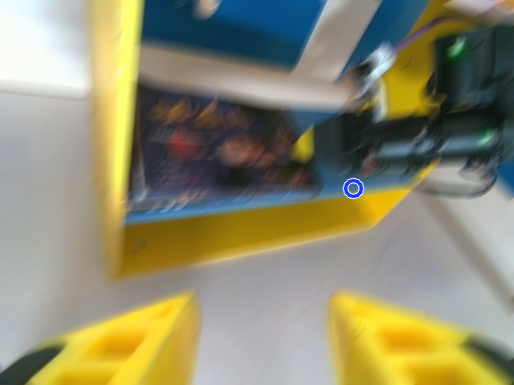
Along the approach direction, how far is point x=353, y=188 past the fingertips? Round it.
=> around 0.36 meters
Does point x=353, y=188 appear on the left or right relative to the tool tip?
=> right
